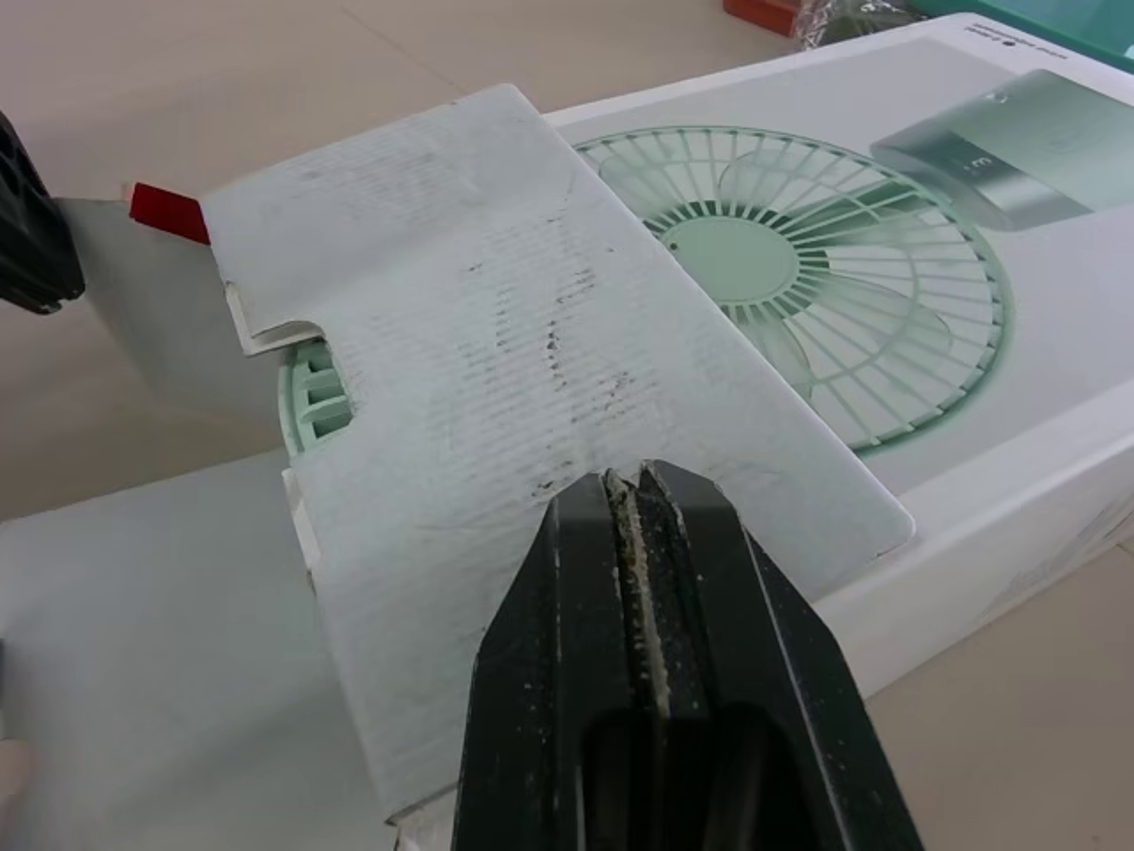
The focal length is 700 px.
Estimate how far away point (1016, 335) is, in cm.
12.7
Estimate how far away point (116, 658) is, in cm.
17.0
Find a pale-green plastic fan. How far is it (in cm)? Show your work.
Pixel: (312, 398)
Opposite edges: (278, 407), (340, 382)
Span in pixels = √((340 - 278)² + (407 - 382)²) = 67 px
Actual span ≈ 1.2 cm
Distance from the camera = focal length · actual span / span in pixels = 700 · 1.2 / 67 = 12.5 cm
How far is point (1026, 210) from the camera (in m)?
0.150
